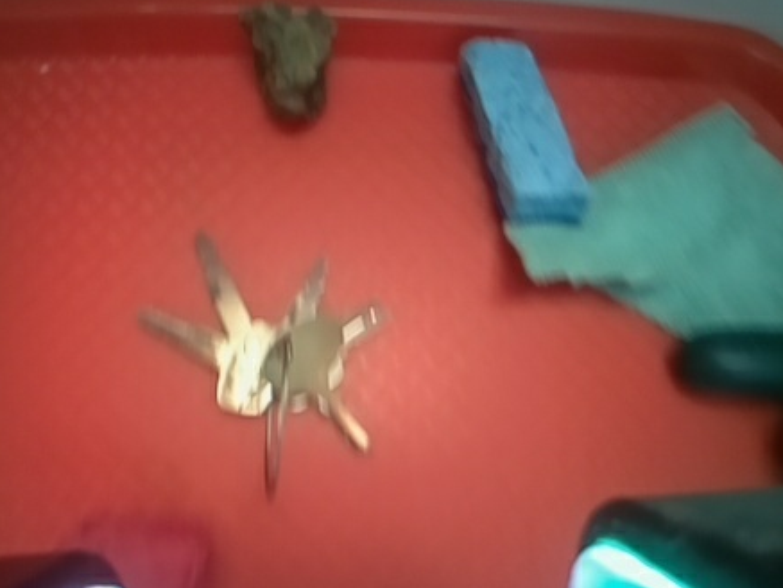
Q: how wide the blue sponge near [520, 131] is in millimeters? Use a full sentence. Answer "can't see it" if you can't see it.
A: The blue sponge near [520, 131] measures 29 millimetres across.
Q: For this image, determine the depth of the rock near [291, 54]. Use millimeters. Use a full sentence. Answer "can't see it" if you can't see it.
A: The camera sees the rock near [291, 54] at a depth of 205 millimetres.
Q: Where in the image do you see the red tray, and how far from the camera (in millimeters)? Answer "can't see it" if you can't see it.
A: [40, 142], 211 millimetres
